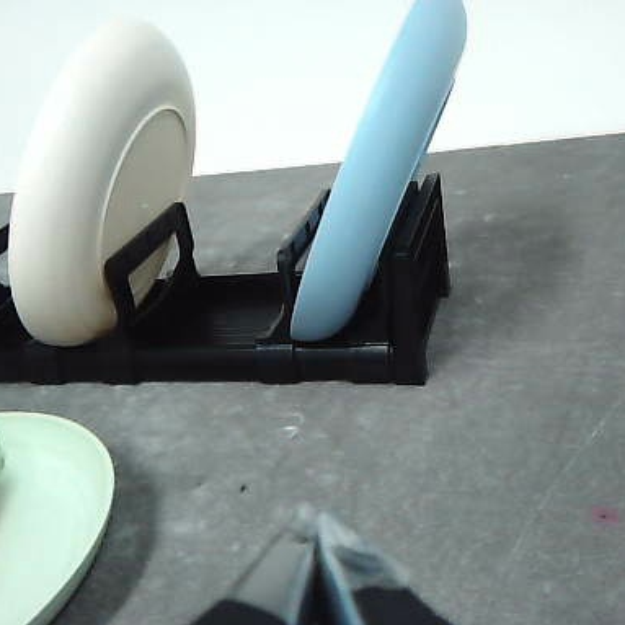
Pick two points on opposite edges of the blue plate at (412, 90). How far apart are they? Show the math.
True size: about 3.0 cm
Edges: (346, 156), (407, 182)
Apparent size = sqrt((407 - 346)^2 + (182 - 156)^2) = 66 px
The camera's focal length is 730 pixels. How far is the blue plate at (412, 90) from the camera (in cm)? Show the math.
Depth = focal length * true size / apparent size = 730 * 3.0 / 66 = 33.2 cm
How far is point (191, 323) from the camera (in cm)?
49.6
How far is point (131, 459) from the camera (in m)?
0.386
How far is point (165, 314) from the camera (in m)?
0.491
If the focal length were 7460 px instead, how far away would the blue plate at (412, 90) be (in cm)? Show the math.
Depth = focal length * true size / apparent size = 7460 * 3.0 / 66 = 339.1 cm
